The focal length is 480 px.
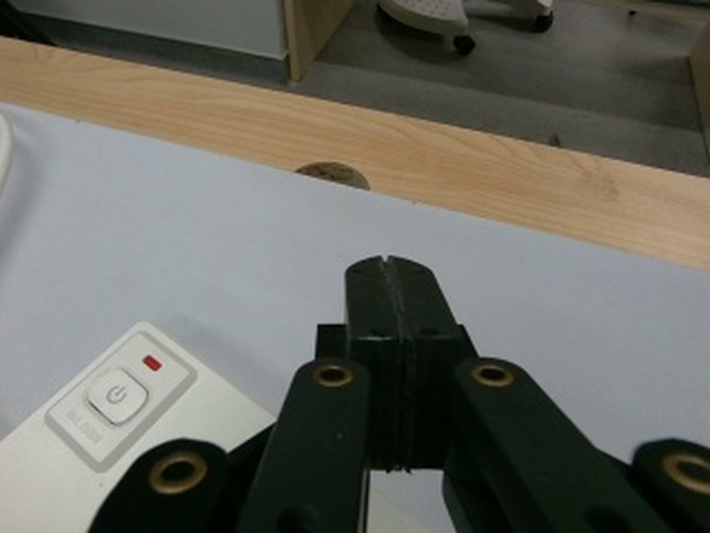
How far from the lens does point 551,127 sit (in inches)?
53.42

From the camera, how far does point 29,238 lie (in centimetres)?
21.6

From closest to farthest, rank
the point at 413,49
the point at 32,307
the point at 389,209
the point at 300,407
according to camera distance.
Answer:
the point at 300,407, the point at 32,307, the point at 389,209, the point at 413,49

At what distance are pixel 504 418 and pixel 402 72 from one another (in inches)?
62.63

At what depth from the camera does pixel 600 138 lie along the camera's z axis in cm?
132.8

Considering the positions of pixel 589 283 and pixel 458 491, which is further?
pixel 589 283

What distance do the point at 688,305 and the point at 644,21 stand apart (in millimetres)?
2039

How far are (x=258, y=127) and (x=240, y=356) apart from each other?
0.178 metres

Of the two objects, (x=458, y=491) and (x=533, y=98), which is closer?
(x=458, y=491)

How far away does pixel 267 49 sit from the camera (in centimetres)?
137.8

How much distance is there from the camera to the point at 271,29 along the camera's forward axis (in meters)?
1.326

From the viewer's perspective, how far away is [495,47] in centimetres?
162.9

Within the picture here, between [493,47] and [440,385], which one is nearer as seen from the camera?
[440,385]

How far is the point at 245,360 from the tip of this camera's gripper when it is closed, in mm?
88

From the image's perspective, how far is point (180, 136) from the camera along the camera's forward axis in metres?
0.302

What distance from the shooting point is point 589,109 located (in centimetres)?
141.2

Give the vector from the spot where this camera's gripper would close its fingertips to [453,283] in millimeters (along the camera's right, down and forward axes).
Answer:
(36, -1, 95)

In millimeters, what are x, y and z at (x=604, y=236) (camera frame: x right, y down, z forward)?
(132, -16, 257)

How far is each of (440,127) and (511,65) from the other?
1.440 m

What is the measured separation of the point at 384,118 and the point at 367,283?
0.241 m

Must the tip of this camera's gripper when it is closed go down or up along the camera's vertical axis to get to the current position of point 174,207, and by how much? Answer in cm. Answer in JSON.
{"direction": "up", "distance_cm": 3.7}

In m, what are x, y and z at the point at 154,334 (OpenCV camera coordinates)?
(-0.068, 0.023, 0.160)

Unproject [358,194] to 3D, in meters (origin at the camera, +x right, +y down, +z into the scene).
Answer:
(0.002, -0.036, 0.241)

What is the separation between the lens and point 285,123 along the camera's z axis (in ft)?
1.026

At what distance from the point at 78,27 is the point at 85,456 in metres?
1.761

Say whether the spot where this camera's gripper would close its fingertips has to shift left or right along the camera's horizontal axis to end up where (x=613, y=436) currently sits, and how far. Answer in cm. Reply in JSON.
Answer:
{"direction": "right", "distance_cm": 8.3}

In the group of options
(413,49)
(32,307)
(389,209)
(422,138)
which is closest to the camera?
(32,307)
